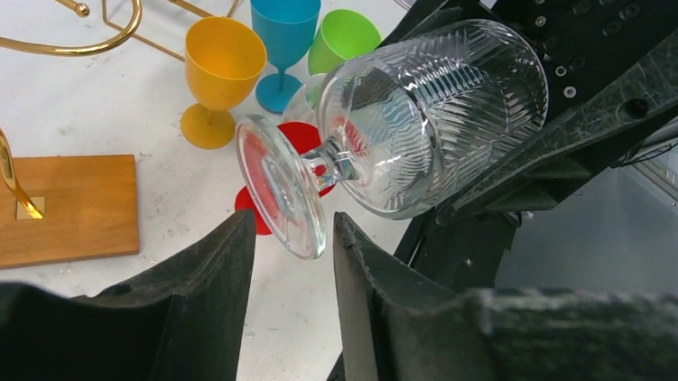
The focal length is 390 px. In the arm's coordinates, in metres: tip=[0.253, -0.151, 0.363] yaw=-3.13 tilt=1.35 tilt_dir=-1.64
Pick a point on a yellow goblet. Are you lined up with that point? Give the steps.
Yellow goblet: pixel (225, 46)
Where the gripper would land if lowered straight down: (293, 218)
Gap right in the picture ~ -0.020 m
Gap up in the picture ~ 0.272 m
Picture right, in the arm's axes = (cos(yaw), sin(yaw)) = (cos(-3.13), sin(-3.13)) = (-1.000, -0.012)
Picture up, in the arm's axes = (-sin(yaw), cos(yaw)) = (0.012, -1.000)
Move = gap right * picture right + gap up * picture up = -0.020 * (-1.000, -0.012) + 0.272 * (0.012, -1.000) = (0.023, -0.272) m
Target = tip + move = (0.253, -0.151) + (0.023, -0.272) = (0.276, -0.423) m
Distance to move = sqrt(0.023**2 + (-0.272)**2) = 0.273 m
Lined up (within 0.02 m)? 0.273 >= 0.02, so no
